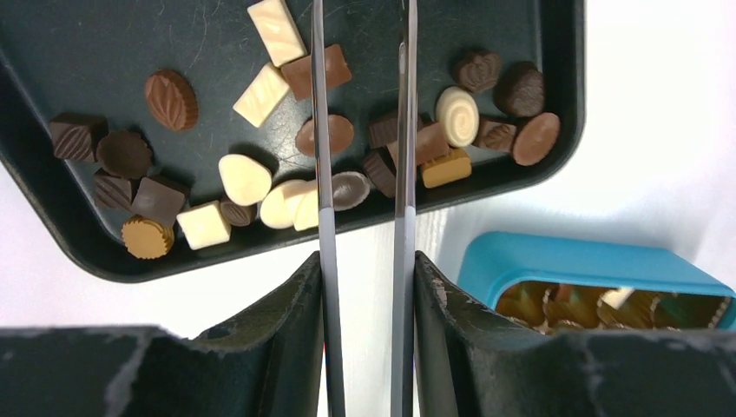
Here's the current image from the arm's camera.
The distance from the camera to the spot at pixel (612, 298) comes out to two hundred eighty-one millimetres.
The spot at pixel (432, 55) lies at roughly two hundred thirty millimetres from the camera.
In this image, the depth of the spot at pixel (493, 285) is roughly two hundred thirty-seven millimetres.
Looking through the camera, the spot at pixel (19, 31) is about two hundred ten millimetres away.
The spot at pixel (483, 270) is at a depth of two hundred fifty-six millimetres.
distance from the spot at pixel (483, 270) to the spot at pixel (432, 55) is roughly one hundred forty-four millimetres
The distance between the lens and the spot at pixel (148, 274) is two hundred fifty-one millimetres.
